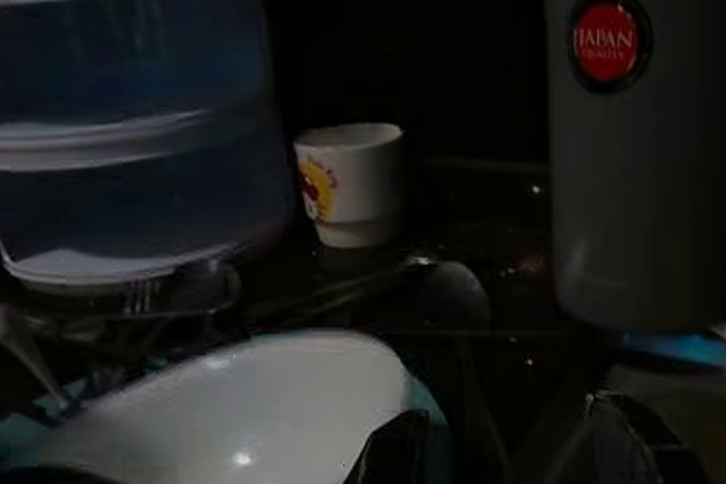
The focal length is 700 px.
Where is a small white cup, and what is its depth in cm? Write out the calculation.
Location: (349, 162)
Endpoints: (302, 188), (403, 182)
Apparent size = sqrt((403 - 302)**2 + (188 - 182)**2) = 101 px
True size ~ 7.9 cm
Depth = focal length * true size / apparent size = 700 * 7.9 / 101 = 54.8 cm
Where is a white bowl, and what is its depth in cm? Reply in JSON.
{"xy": [234, 444], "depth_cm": 28.8}
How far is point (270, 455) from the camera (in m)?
0.28
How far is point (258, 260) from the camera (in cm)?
55.6
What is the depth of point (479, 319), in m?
0.45
